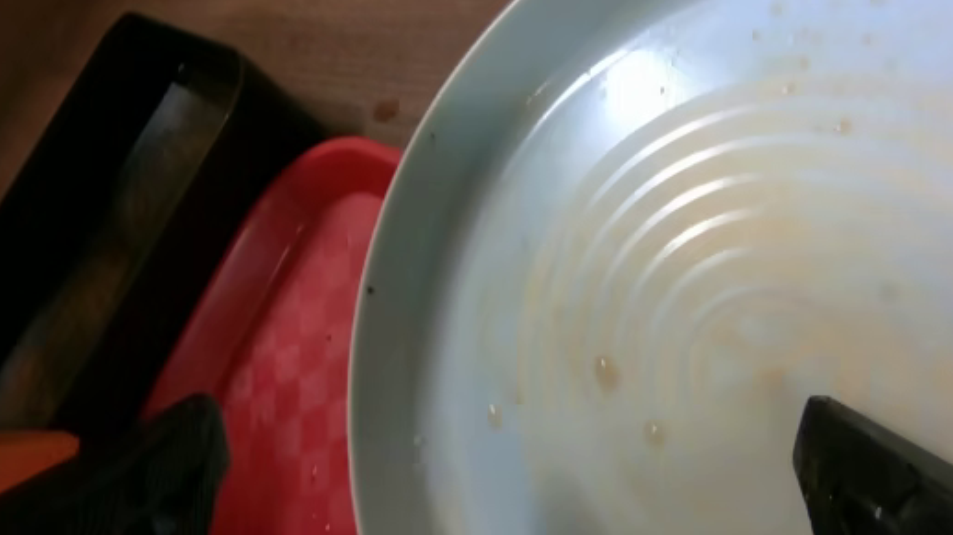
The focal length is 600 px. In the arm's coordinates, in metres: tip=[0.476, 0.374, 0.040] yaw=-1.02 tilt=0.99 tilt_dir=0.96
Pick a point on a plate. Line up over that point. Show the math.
Plate: at (731, 30)
Going straight down, the gripper lands at: (617, 441)
Error right in the picture ≈ 0.040 m
Error up in the picture ≈ 0.089 m
Picture right, in the arm's axes = (cos(yaw), sin(yaw)) = (cos(-1.02), sin(-1.02)) = (0.523, -0.852)
Picture up, in the arm's axes = (-sin(yaw), cos(yaw)) = (0.852, 0.523)
Move = error right × picture right + error up × picture up = 0.040 × (0.523, -0.852) + 0.089 × (0.852, 0.523) = (0.097, 0.012) m
Target = tip + move = (0.476, 0.374) + (0.097, 0.012) = (0.573, 0.386) m
Distance to move = √(0.097² + 0.012²) = 0.098 m
Lined up already (within 0.02 m)? 0.098 ≥ 0.02, so no
